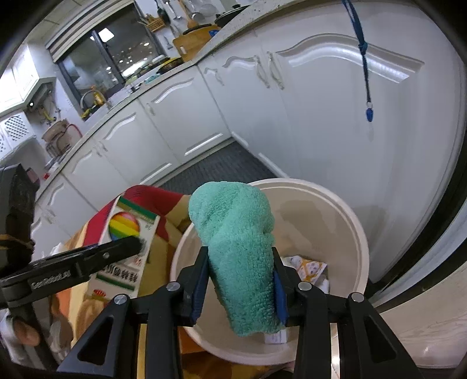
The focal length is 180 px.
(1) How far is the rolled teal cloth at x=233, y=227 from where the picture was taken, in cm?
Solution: 10.1 cm
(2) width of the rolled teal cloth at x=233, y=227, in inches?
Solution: 1.4 in
